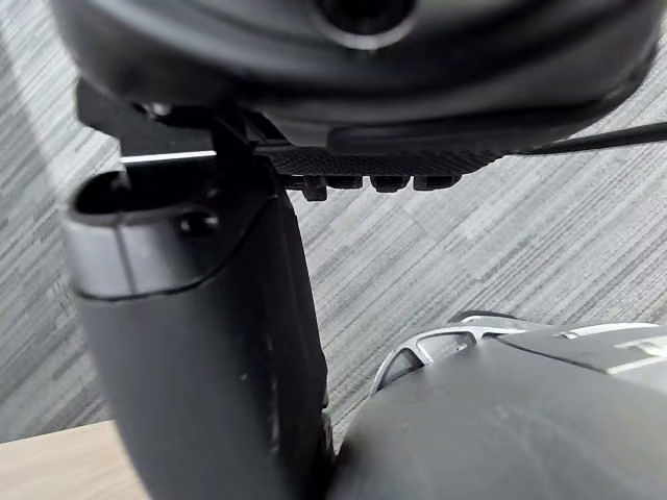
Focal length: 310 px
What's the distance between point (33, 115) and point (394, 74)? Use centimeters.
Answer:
The distance is about 175.0 centimeters.
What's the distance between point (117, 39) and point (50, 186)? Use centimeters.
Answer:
The distance is about 138.5 centimeters.
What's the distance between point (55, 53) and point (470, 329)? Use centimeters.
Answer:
The distance is about 189.3 centimeters.
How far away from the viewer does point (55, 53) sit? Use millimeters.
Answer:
It's 1270 millimeters away.
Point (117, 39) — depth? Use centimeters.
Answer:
Roughly 4.2 centimeters from the viewpoint.
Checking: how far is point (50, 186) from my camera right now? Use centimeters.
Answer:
I'd estimate 104.0 centimeters.
